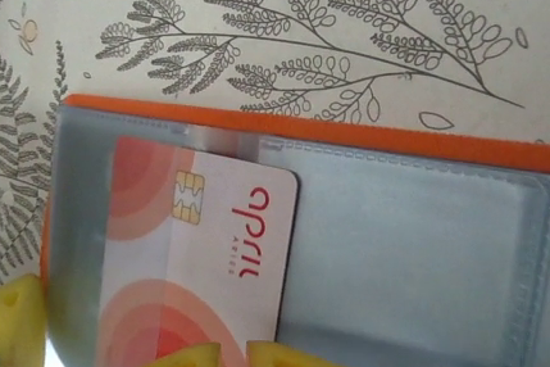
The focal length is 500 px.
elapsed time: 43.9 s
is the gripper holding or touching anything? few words looks to be at the card's lower edge, grip unclear
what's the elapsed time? 43.9 s
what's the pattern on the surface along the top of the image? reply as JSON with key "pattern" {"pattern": "leafy branches"}
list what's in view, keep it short card, clear-pocket holder with orange edge, leaf-print surface, yellow gripper tips
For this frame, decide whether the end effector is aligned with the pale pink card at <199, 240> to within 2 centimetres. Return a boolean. true
